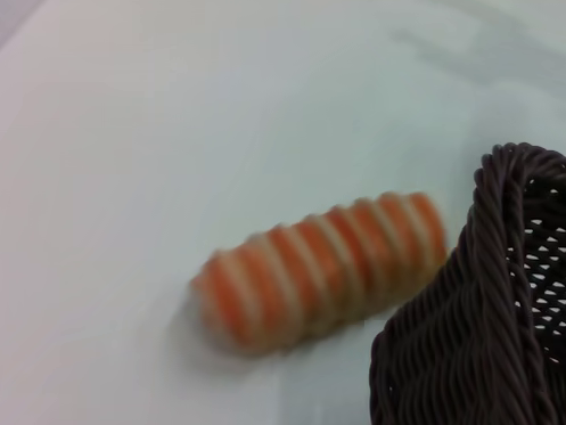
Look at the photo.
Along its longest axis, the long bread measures 15.4 centimeters.
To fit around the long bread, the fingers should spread 7.0 centimeters.
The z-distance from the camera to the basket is 38.0 centimeters.
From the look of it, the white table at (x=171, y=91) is 50.7 centimeters from the camera.
